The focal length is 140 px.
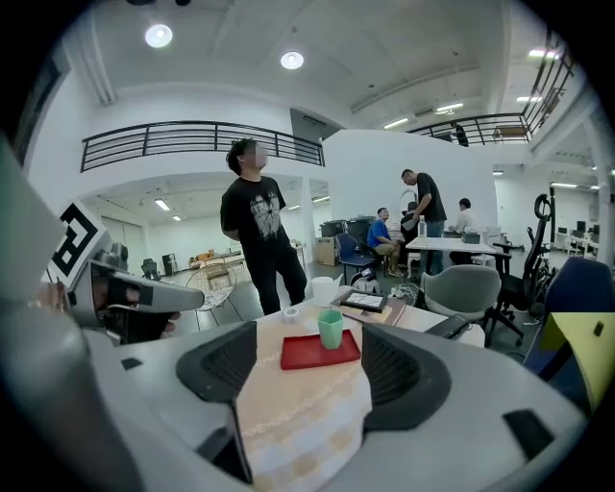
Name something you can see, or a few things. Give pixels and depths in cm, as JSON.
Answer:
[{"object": "cup", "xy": [332, 328], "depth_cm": 31.7}]

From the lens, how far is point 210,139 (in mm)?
2176

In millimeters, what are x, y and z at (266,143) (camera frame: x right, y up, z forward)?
(-967, 2487, 2863)

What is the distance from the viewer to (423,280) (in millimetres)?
713

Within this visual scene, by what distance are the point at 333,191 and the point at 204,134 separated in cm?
332.1

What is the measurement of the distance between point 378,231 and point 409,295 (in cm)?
115.7

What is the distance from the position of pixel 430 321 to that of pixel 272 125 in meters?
4.446

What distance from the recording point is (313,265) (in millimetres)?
3346

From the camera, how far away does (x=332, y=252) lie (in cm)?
314.6

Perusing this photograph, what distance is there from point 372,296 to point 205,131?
3.817 meters

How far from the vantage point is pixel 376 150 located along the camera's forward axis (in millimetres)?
2710

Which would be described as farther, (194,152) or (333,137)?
(333,137)

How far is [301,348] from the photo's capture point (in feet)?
1.143

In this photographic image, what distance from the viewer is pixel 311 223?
3.622m

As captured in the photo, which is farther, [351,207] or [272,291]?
[351,207]

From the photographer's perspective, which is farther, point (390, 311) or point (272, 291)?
point (272, 291)

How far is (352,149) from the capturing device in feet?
10.192

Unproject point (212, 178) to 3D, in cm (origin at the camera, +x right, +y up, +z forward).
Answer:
(-192.8, 146.1, 244.8)
